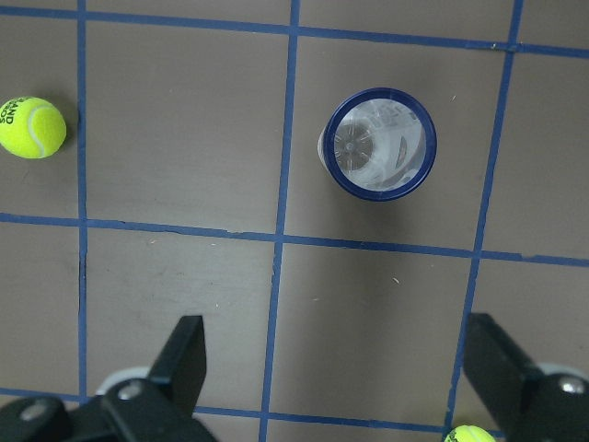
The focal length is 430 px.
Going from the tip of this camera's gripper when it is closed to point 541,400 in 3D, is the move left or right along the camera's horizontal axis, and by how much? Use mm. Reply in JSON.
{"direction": "right", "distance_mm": 41}

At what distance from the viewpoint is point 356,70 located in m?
0.483

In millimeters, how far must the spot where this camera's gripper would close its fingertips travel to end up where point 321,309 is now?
380

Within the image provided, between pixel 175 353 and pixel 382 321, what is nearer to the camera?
pixel 175 353

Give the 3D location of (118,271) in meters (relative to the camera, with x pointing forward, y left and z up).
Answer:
(0.525, 0.224, -0.063)

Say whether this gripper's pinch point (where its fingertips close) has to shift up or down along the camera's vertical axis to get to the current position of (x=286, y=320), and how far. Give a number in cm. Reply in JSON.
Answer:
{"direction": "down", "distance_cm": 8.7}

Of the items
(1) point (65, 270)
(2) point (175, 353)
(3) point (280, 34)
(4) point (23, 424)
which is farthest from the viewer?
(1) point (65, 270)

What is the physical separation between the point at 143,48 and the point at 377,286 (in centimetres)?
38.8

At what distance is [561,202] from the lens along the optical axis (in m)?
0.508

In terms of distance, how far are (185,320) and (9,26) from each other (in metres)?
0.511

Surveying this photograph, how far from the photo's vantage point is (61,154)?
1.647ft

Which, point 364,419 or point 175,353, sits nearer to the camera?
point 175,353

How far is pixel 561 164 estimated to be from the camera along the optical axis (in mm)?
500

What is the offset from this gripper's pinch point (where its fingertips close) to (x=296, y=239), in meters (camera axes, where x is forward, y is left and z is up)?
(0.358, 0.017, 0.014)

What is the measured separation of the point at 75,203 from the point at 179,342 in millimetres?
457

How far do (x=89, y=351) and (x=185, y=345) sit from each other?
1.638ft

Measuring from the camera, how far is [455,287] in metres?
0.527

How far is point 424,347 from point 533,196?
0.737ft

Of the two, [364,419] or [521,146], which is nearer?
[521,146]

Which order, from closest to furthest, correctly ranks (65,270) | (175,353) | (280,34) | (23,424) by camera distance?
(23,424)
(175,353)
(280,34)
(65,270)

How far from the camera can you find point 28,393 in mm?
554

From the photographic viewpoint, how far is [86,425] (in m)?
0.096

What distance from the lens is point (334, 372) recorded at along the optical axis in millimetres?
546

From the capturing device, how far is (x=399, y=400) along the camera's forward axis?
552 millimetres

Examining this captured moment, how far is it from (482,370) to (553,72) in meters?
0.472

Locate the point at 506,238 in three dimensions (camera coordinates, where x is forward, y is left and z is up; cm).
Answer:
(51.6, -24.6, -2.2)

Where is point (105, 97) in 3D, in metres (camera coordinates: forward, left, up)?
(0.491, 0.224, 0.140)
